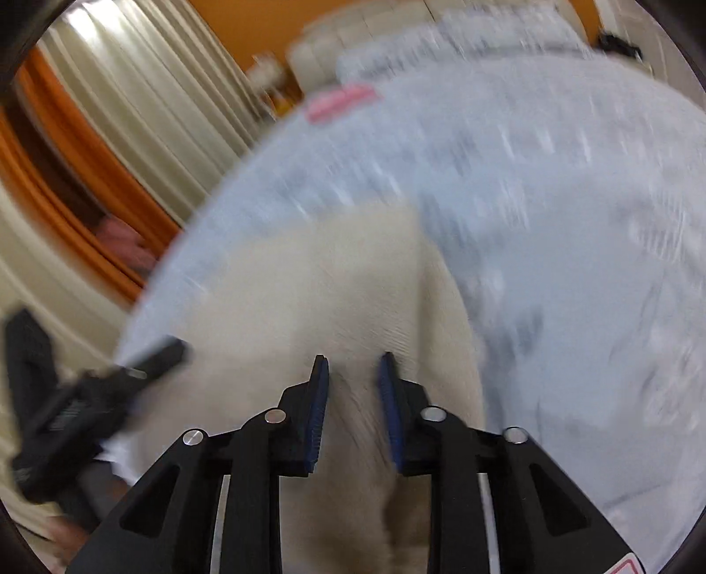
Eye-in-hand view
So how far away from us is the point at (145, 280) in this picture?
In camera coordinates, the point at (145, 280) has a depth of 95.7 centimetres.
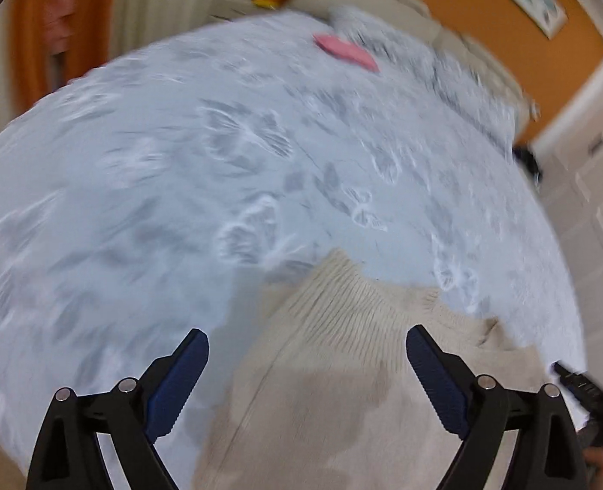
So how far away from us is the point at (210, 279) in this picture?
In camera coordinates, the point at (210, 279) has a depth of 19.6 centimetres.
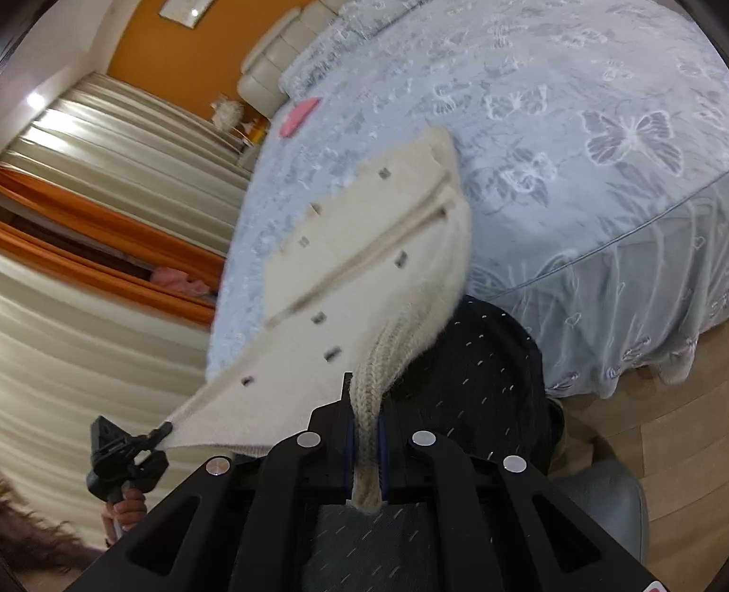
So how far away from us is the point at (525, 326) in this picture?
In camera coordinates, the point at (525, 326) has a depth of 30.2 centimetres.
